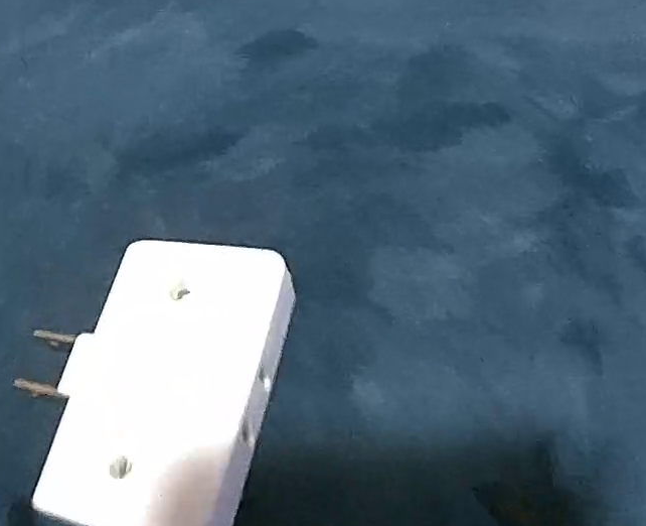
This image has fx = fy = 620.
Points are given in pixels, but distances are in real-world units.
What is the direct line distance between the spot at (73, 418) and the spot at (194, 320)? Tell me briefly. Around 33mm, point to point.
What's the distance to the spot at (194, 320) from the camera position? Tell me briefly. I'd estimate 126mm.
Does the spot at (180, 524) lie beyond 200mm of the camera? No
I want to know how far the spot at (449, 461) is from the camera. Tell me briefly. 122mm, roughly.
